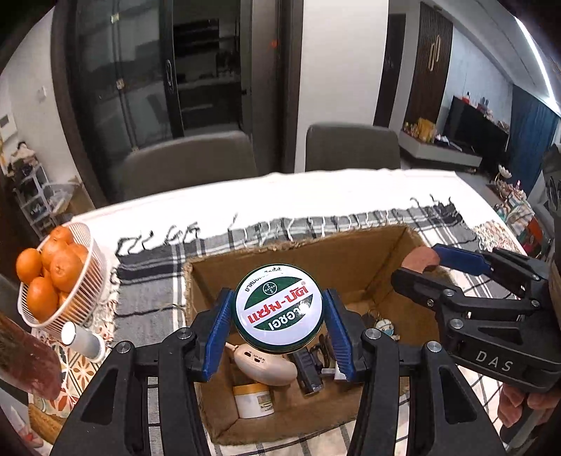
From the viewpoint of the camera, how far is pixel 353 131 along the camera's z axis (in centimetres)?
59.3

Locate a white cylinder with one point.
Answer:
(82, 338)

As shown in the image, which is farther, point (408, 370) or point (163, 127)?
point (163, 127)

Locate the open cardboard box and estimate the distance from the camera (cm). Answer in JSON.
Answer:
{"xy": [350, 256], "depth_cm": 22.7}

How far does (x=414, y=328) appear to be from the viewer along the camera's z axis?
211mm

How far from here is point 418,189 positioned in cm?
55.0

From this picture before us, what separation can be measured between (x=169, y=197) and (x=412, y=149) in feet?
8.806

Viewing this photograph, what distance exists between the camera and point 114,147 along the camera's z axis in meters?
1.077

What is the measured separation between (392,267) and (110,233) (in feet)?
1.858

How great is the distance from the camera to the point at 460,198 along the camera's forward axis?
54.4 cm

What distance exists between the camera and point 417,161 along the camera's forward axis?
6.999ft

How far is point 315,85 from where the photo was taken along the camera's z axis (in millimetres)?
1057

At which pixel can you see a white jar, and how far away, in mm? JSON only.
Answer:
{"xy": [253, 399], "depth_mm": 178}

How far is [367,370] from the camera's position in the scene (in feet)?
0.199

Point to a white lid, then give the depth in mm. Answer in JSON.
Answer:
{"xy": [278, 308], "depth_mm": 103}

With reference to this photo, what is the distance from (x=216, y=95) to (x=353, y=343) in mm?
3264

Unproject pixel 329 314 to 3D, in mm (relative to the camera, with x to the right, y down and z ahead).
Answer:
(25, 38, 100)

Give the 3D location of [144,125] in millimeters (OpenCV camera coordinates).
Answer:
(-865, -732, 1059)

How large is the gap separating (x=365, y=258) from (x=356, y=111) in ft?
4.627

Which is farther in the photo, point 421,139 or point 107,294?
point 421,139

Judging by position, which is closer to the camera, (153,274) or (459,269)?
(459,269)
